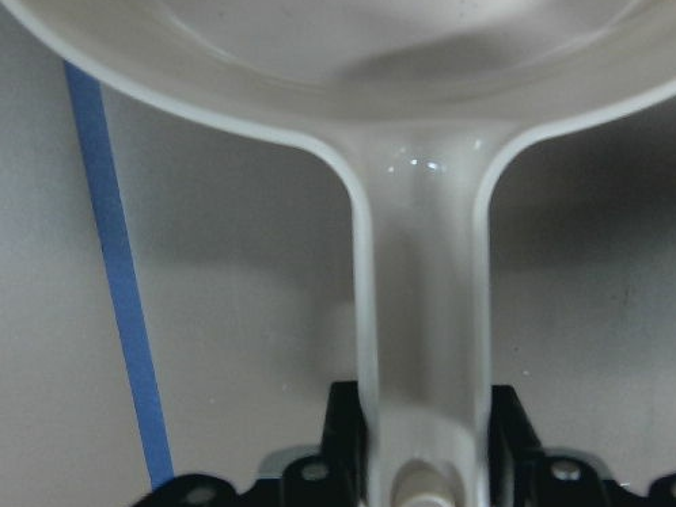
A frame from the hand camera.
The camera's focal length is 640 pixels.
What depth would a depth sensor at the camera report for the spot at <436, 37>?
~7.3 inches.
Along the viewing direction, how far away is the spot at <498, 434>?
~5.2 inches.
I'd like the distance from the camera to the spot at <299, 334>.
~9.0 inches.
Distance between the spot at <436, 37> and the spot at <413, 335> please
~3.6 inches.
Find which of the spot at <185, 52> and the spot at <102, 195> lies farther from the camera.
The spot at <102, 195>.
